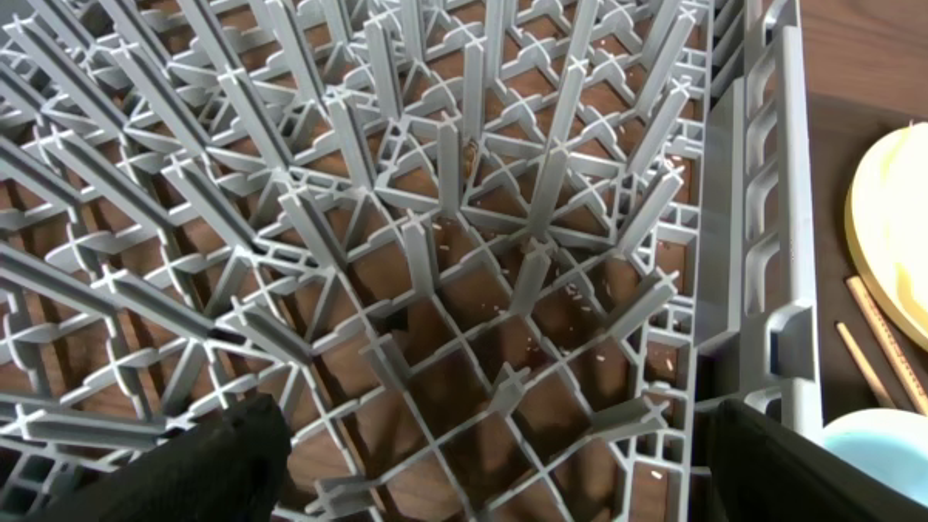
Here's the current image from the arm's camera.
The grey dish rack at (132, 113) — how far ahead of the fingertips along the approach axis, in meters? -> 0.26 m or so.
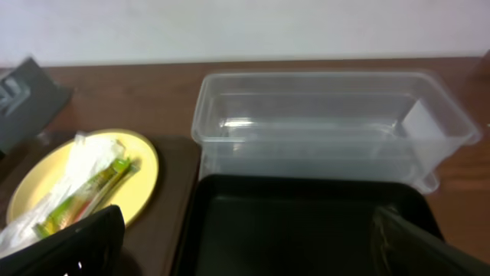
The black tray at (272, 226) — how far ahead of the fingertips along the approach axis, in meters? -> 0.16 m or so.
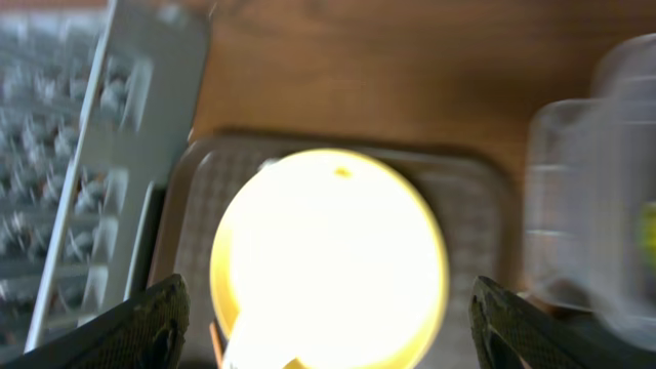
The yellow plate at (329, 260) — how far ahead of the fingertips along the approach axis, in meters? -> 0.15 m or so.
